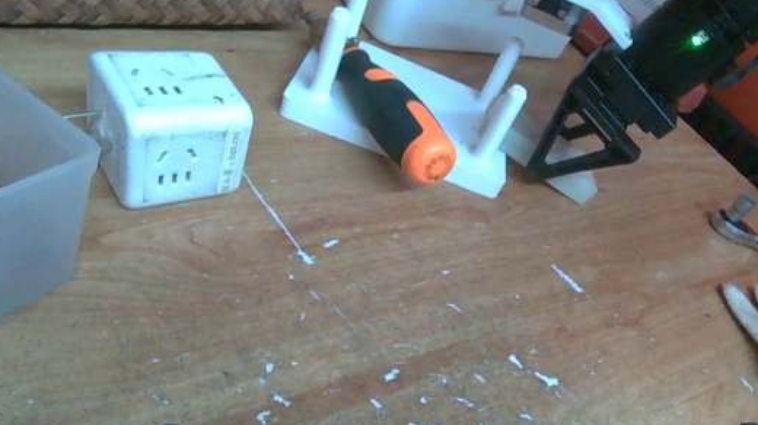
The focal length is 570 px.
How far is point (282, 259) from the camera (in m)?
0.29
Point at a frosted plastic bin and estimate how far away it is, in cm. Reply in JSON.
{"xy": [32, 230], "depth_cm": 19.3}
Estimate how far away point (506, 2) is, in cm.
52.0
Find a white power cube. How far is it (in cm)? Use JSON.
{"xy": [175, 122], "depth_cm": 24.9}
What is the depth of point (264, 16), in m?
0.41
